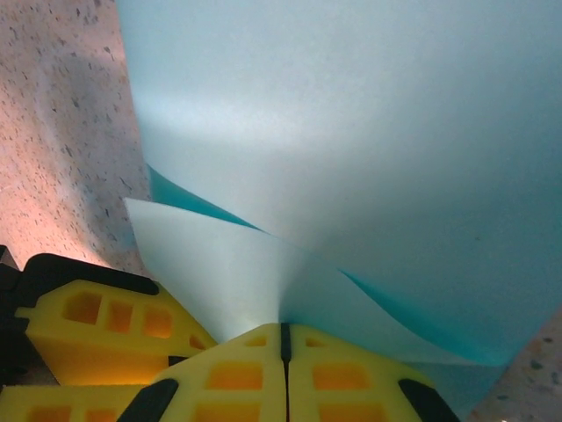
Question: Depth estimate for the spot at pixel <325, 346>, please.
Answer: About 3.0 in from the camera.

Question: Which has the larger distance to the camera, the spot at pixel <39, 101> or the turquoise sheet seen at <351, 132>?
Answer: Looks like the spot at pixel <39, 101>.

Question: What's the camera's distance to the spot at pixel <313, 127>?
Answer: About 2.6 in.

